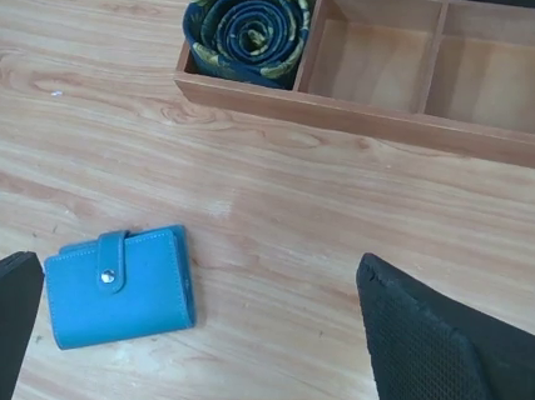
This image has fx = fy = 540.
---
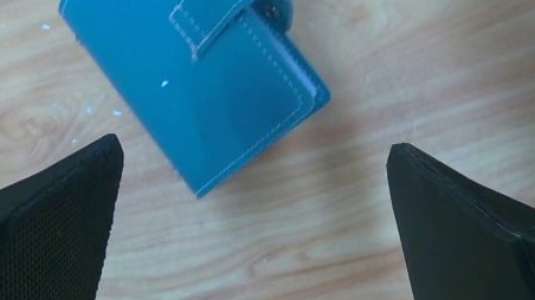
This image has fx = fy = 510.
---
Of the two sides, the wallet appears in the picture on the left.
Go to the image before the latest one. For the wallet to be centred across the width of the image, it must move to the right.
